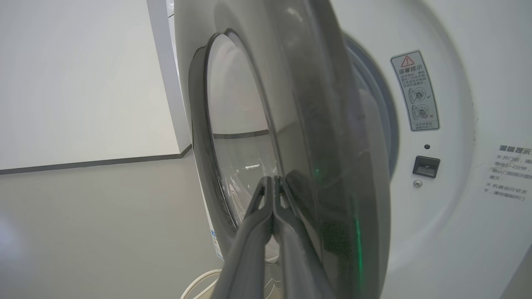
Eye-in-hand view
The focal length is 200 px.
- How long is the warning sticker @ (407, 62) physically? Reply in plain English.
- It measures roughly 7.0cm.
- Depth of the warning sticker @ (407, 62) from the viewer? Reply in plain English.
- 17.2cm.
